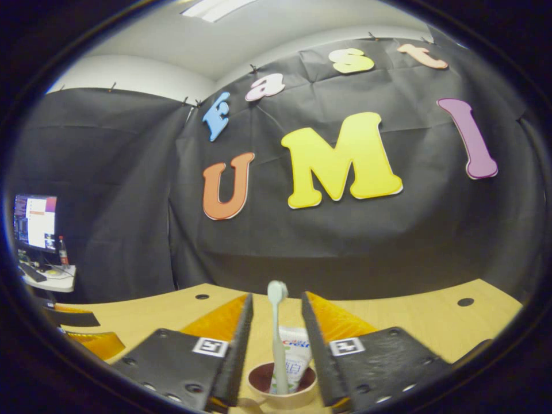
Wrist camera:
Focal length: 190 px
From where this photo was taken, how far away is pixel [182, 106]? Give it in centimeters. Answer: 125.3 centimeters
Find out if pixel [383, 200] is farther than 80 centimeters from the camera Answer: No
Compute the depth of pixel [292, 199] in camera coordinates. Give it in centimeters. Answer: 65.8 centimeters
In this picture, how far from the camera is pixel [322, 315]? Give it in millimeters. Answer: 97 millimeters
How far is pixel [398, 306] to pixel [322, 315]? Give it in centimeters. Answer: 50.1 centimeters
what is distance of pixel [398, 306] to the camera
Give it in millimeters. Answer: 377 millimeters
